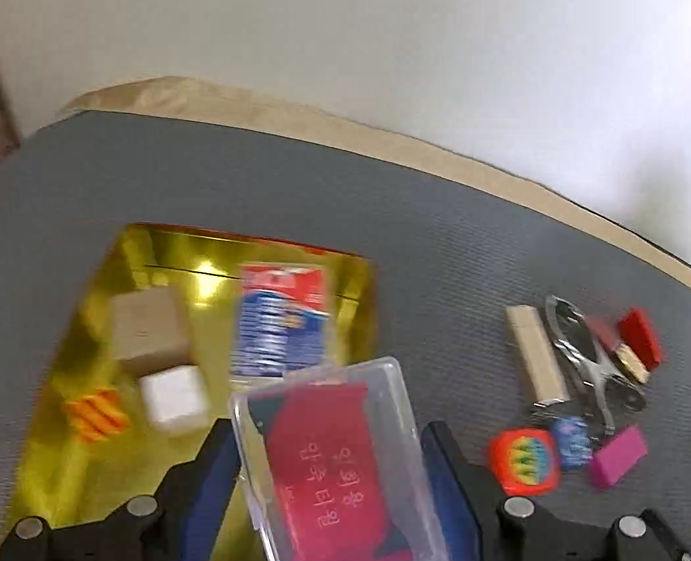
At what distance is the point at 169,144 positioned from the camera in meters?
0.41

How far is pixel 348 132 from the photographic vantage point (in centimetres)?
46.3

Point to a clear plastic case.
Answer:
(340, 481)

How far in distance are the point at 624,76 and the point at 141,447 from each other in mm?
566

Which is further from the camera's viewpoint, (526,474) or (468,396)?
(468,396)

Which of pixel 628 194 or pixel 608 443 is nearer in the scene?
pixel 608 443

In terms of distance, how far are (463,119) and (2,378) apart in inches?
20.83

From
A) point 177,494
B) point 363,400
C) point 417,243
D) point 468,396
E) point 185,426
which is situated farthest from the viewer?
point 417,243

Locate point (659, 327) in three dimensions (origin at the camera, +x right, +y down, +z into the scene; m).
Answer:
(0.361, 0.044, 0.360)

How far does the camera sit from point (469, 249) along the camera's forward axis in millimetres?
373

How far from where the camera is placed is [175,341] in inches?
8.50

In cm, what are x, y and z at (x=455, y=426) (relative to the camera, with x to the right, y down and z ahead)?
(7.8, 10.0, 26.3)

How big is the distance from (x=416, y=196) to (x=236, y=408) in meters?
0.34

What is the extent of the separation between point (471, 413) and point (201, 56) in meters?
0.51

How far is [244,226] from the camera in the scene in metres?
0.35

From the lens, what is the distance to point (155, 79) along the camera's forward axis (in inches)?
18.61

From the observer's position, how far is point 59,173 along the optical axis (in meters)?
0.36

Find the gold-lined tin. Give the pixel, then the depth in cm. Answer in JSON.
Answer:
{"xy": [87, 319], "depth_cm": 22.8}

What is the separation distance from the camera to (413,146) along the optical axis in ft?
1.53
